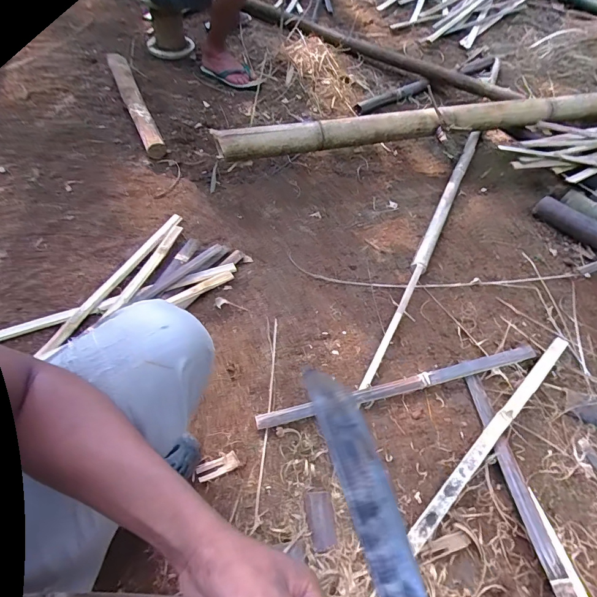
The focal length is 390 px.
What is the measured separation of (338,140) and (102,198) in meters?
0.713

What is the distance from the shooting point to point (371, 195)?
4.077 ft

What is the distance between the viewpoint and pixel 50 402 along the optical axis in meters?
0.329

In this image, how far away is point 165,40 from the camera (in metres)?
1.553

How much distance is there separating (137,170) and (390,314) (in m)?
0.874

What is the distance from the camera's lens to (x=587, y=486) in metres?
0.749

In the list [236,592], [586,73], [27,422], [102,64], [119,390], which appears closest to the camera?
[236,592]

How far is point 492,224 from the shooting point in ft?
3.845

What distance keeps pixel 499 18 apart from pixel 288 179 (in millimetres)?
1818

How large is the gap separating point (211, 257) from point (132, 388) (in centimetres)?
64.9

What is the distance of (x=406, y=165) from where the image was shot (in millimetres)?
1360

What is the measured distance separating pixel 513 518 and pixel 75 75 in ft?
6.118

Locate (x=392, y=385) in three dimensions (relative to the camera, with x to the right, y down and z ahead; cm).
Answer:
(20.1, 18.7, 82.5)

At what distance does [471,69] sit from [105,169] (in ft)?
5.110

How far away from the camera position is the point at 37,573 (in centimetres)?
38.4

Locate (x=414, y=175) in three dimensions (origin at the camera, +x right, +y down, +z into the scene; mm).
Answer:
(401, -425, 1332)

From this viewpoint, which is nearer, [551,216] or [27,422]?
[27,422]

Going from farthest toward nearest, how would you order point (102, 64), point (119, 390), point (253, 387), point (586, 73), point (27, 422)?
point (586, 73), point (102, 64), point (253, 387), point (119, 390), point (27, 422)

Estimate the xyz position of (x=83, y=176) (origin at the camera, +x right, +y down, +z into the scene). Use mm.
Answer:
(-640, -363, 1149)

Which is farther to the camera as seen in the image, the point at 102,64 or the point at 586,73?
the point at 586,73

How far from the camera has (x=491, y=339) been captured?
915mm

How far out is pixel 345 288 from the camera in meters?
1.007
